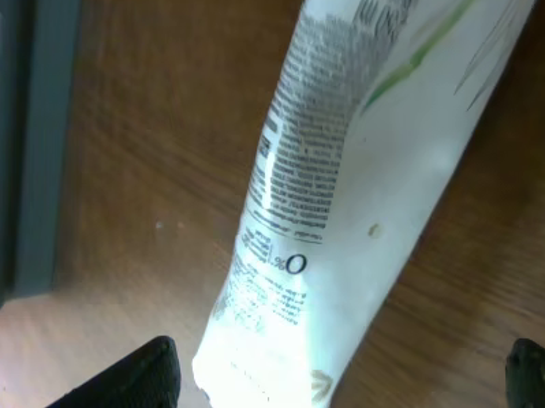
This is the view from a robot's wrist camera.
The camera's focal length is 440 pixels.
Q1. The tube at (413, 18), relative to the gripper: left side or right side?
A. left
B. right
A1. B.

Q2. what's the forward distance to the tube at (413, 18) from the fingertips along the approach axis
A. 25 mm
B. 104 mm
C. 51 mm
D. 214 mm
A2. A.

